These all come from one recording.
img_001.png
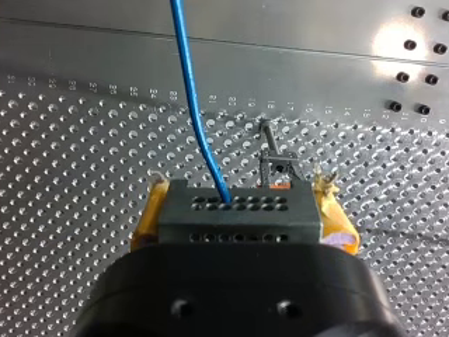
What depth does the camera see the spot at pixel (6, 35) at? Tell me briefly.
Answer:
I'd estimate 0.410 metres.
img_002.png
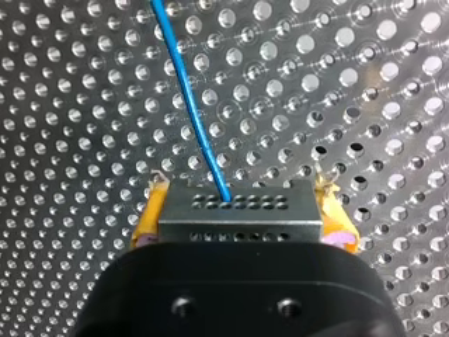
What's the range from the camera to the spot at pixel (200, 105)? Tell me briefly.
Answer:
That's 0.255 metres.
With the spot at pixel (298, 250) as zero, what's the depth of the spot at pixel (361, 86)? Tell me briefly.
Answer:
0.133 metres more distance.
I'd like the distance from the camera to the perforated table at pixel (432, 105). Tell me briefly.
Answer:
The camera is 0.211 metres from the perforated table at pixel (432, 105).
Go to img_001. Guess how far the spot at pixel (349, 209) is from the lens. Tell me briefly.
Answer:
About 0.474 metres.
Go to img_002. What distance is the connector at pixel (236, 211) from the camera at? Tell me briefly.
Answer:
About 0.114 metres from the camera.
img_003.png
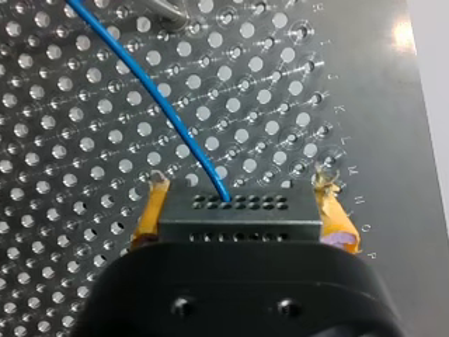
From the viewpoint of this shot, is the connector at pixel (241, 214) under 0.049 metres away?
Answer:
No
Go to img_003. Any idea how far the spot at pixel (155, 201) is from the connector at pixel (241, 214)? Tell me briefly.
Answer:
0.030 metres
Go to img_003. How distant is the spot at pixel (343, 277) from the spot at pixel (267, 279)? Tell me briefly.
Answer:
~0.015 metres
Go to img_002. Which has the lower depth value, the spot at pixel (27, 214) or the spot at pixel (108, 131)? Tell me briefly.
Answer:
The spot at pixel (108, 131) sits closer.
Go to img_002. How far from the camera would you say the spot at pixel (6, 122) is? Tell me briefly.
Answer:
Around 0.315 metres.
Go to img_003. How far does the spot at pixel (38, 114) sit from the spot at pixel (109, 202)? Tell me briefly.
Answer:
Just about 0.074 metres.
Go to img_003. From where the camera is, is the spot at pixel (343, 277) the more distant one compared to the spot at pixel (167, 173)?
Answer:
No
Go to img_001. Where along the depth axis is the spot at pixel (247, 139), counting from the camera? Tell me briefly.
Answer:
Somewhere near 0.445 metres.
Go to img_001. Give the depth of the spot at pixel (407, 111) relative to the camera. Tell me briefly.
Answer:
Roughly 0.432 metres from the viewpoint.
